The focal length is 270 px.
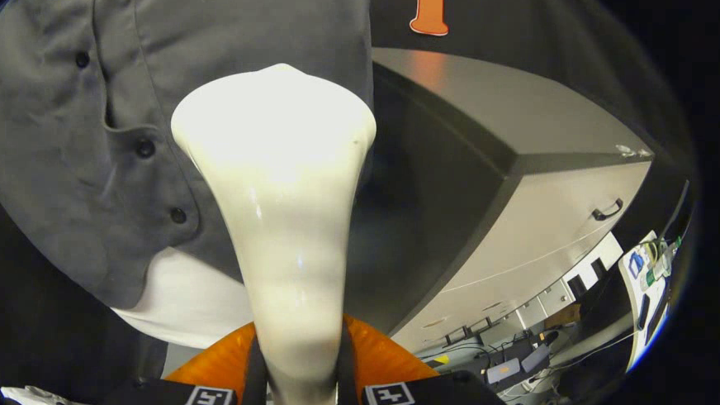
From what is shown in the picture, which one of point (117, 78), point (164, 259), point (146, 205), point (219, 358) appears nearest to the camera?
point (219, 358)

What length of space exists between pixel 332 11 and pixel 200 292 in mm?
310

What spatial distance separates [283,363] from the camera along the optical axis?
0.091 metres

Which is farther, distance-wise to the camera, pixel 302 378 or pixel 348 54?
pixel 348 54

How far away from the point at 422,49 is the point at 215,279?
1.010 meters

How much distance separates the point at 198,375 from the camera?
0.216 feet

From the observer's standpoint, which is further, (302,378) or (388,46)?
(388,46)

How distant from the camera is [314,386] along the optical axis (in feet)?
0.303

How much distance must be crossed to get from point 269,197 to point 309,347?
0.239 feet

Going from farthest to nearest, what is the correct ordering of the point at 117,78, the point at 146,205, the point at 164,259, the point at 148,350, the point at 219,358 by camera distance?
the point at 148,350 > the point at 164,259 > the point at 146,205 > the point at 117,78 > the point at 219,358

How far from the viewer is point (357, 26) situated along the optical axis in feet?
0.452

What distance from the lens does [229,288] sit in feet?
0.785

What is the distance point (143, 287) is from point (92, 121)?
0.206 metres

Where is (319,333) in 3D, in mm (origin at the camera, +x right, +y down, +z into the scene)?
(-14, 62, 99)

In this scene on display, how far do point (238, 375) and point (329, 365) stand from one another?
0.040m

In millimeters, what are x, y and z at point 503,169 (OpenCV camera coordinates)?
(85, -22, 141)

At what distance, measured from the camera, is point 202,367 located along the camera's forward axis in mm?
72

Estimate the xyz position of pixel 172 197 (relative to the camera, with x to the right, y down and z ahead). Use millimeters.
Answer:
(-138, -6, 167)

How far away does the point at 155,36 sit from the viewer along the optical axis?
0.341ft

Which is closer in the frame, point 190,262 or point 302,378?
point 302,378

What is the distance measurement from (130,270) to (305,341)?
0.229 meters

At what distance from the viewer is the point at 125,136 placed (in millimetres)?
130

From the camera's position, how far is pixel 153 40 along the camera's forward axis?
4.13 inches
